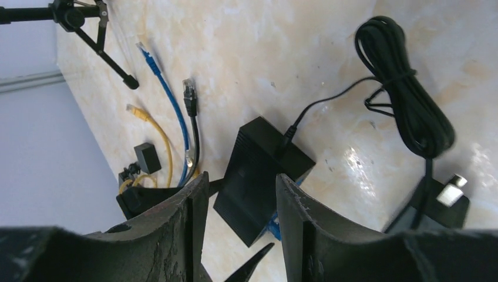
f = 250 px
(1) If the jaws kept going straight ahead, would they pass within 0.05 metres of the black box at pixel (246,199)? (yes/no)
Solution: No.
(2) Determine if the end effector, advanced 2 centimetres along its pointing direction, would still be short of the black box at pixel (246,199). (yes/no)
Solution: Yes.
